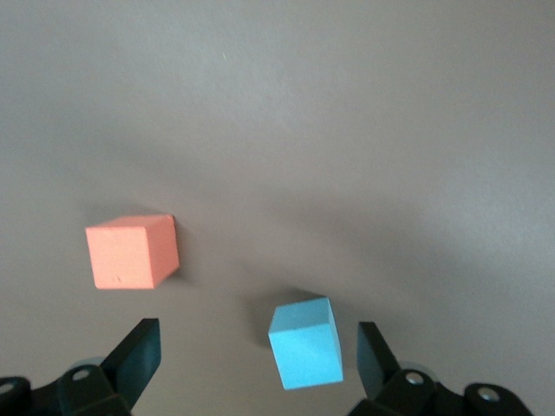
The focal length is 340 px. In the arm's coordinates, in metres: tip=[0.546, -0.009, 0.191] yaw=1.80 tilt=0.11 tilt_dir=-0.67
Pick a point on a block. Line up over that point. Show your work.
Block: at (132, 249)
Where the gripper would land: (286, 240)
Gap right in the image ≈ -0.139 m
Gap up in the image ≈ 0.007 m, after correcting for the viewing angle (in raw pixels, the point is below the landing spot)
Image right, in the arm's axes = (cos(yaw), sin(yaw)) = (cos(1.80), sin(1.80)) = (-0.227, 0.974)
Image up, in the arm's axes = (-sin(yaw), cos(yaw)) = (-0.974, -0.227)
Move = gap right × image right + gap up × image up = -0.139 × (-0.227, 0.974) + 0.007 × (-0.974, -0.227) = (0.025, -0.137) m
New position = tip + move = (0.546, -0.009) + (0.025, -0.137) = (0.571, -0.146) m
Distance to move = √(0.025² + (-0.137)²) = 0.139 m
Already lined up (within 0.02 m)? 0.139 ≥ 0.02, so no
